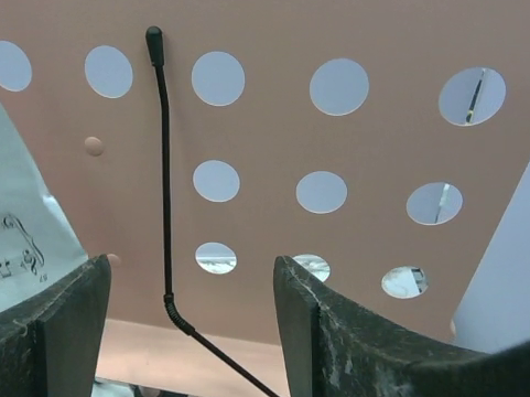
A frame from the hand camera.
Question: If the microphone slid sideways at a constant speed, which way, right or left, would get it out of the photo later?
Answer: right

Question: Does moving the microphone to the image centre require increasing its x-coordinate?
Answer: yes

